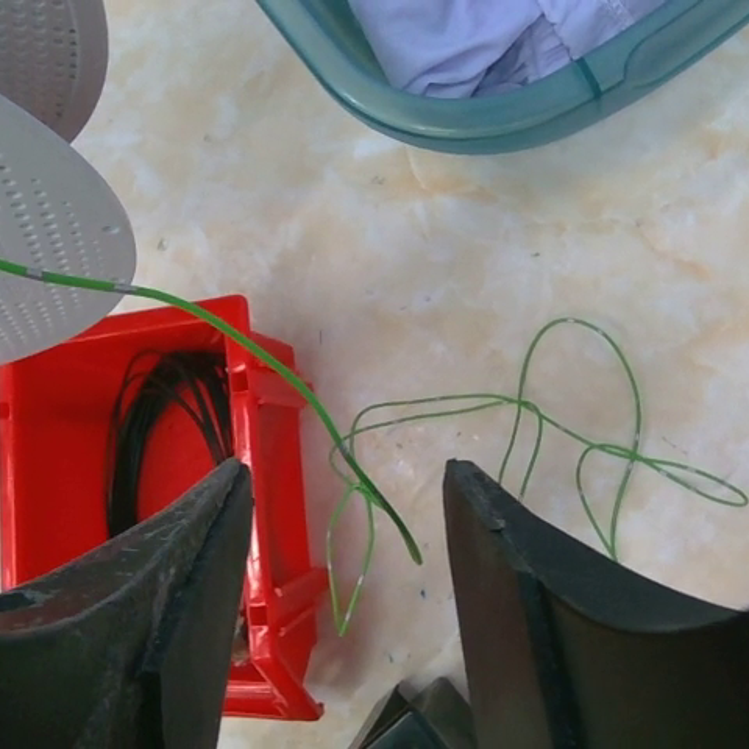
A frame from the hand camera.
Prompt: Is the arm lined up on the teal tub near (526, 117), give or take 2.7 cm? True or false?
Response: False

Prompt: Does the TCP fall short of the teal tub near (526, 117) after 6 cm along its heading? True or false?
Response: True

